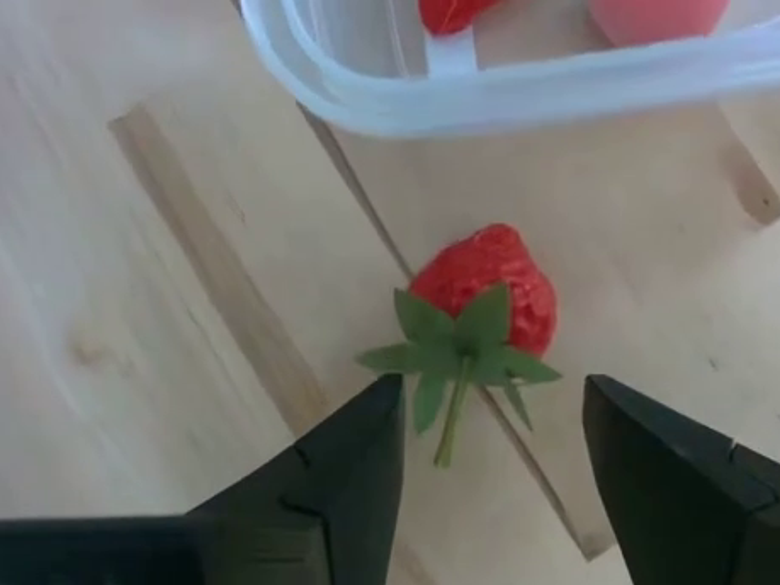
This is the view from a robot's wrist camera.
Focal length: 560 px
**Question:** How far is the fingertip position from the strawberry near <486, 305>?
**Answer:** 1.9 cm

